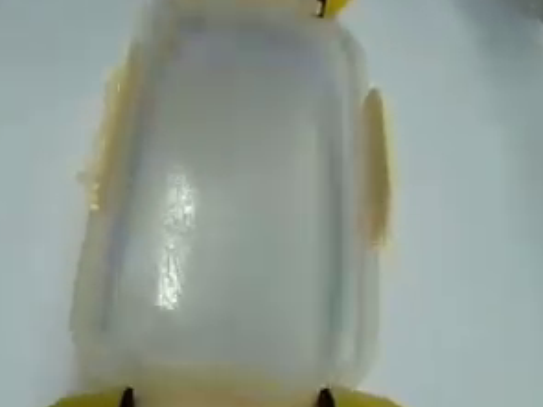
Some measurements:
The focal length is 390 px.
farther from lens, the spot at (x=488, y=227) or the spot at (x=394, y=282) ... the spot at (x=488, y=227)
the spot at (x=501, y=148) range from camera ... 261 millimeters
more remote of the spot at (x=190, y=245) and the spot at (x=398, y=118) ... the spot at (x=398, y=118)
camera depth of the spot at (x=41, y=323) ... 138 millimeters
